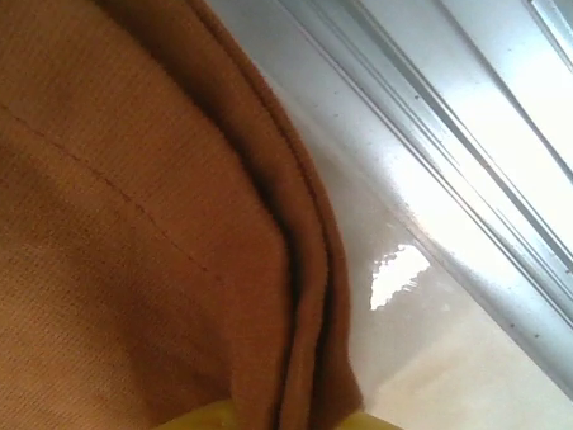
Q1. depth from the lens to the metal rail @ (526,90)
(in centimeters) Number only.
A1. 8.9

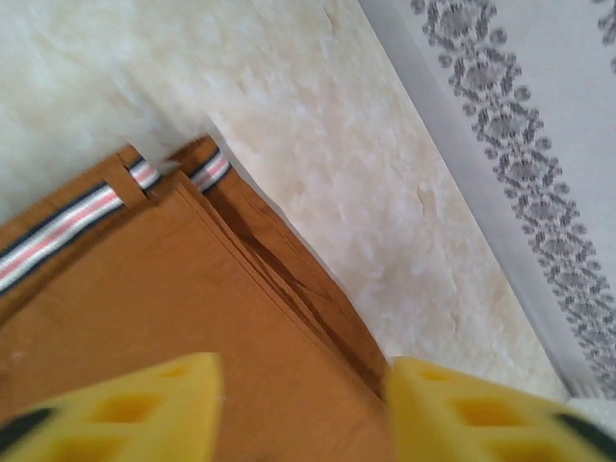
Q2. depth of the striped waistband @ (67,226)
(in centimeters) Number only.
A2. 20.1

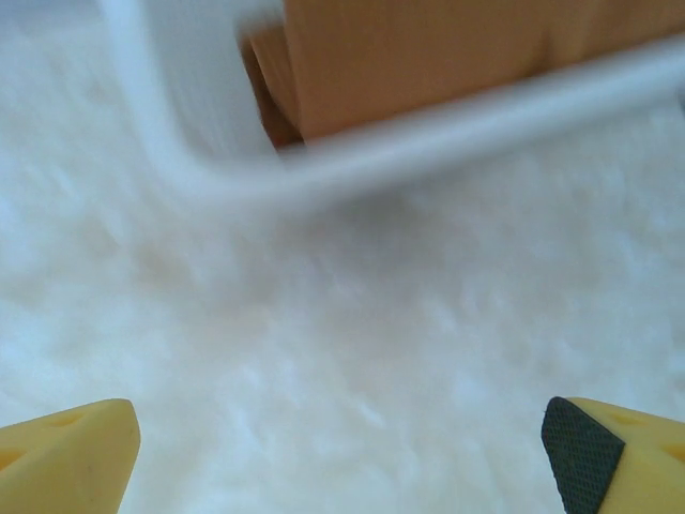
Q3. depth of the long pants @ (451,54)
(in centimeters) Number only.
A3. 16.9

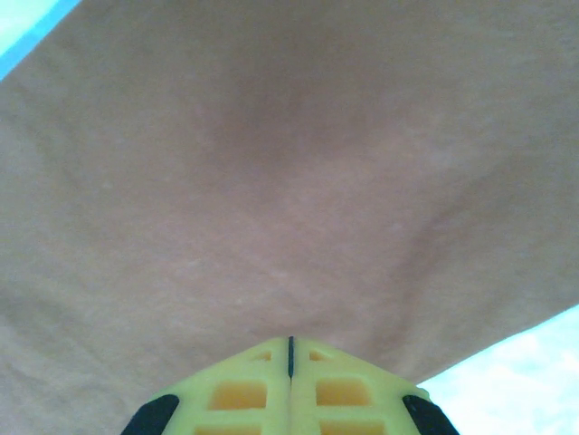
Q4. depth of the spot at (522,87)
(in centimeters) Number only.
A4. 11.8

